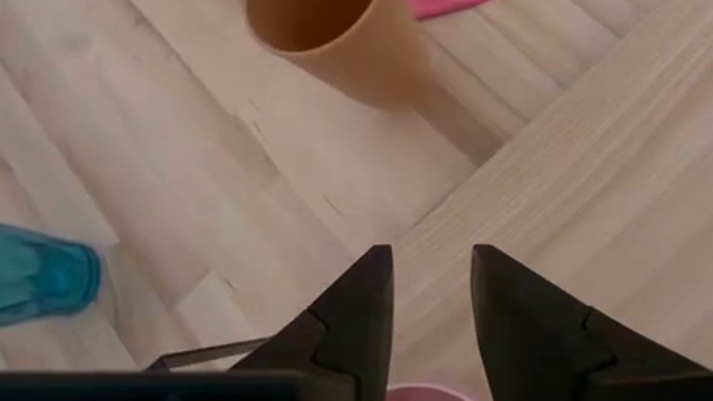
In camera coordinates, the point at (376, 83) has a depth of thirty-one centimetres.
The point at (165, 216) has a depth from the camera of forty-three centimetres.
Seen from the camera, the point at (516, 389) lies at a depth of eight centimetres.
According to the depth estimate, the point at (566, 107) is thirty-two centimetres from the camera.
